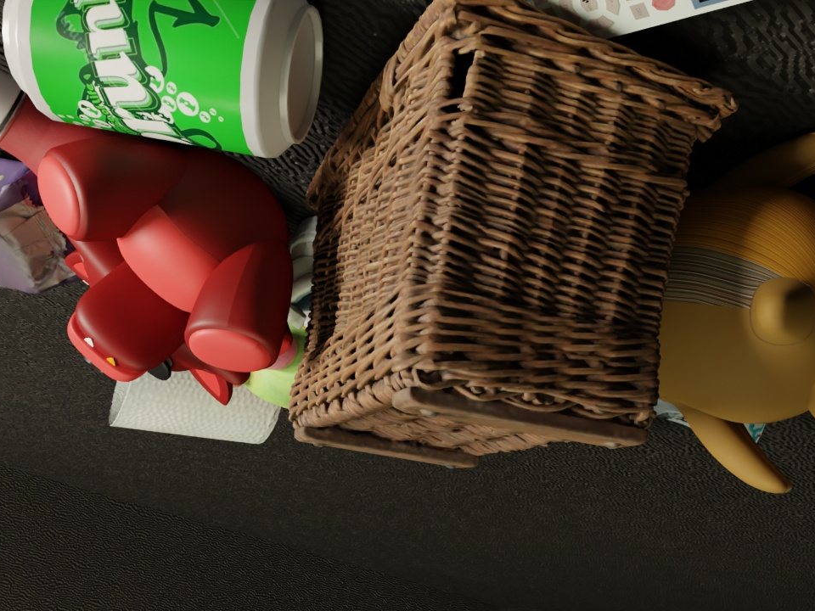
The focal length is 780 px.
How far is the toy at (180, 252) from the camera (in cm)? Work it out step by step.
Edges: (126, 136), (126, 381)
Real span ~ 15.0 cm
Span in pixels = 381 - 136 = 245 px
Depth = focal length * real span / span in pixels = 780 * 15.0 / 245 = 47.8 cm
